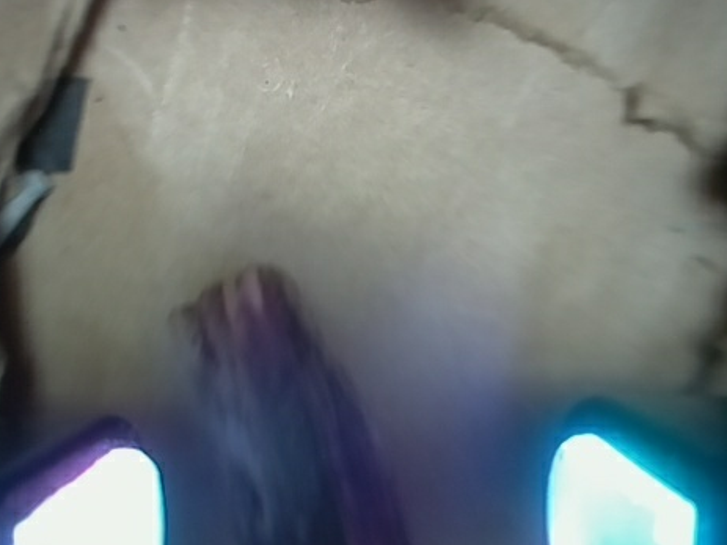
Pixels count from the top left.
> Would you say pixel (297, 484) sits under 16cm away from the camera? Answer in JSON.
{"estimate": true}
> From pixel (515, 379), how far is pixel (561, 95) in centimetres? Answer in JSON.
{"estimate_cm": 4.3}
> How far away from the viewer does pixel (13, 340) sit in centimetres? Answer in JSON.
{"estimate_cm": 7.3}
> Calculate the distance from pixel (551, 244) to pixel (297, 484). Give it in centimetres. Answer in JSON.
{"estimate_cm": 5.3}
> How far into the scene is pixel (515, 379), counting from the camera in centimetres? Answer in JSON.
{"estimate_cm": 8.0}
